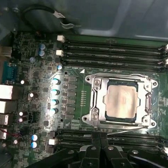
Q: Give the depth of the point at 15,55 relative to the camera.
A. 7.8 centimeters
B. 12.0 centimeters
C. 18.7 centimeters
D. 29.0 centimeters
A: C. 18.7 centimeters
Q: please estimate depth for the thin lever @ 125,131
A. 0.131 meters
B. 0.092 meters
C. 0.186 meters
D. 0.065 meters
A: C. 0.186 meters
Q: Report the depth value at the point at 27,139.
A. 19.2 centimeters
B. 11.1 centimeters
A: A. 19.2 centimeters
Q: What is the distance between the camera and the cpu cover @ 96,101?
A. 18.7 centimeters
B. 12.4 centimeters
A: A. 18.7 centimeters
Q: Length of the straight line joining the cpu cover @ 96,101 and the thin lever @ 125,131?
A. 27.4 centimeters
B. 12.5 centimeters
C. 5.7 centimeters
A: C. 5.7 centimeters
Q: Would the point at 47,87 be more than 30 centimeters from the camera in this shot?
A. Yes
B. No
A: B. No
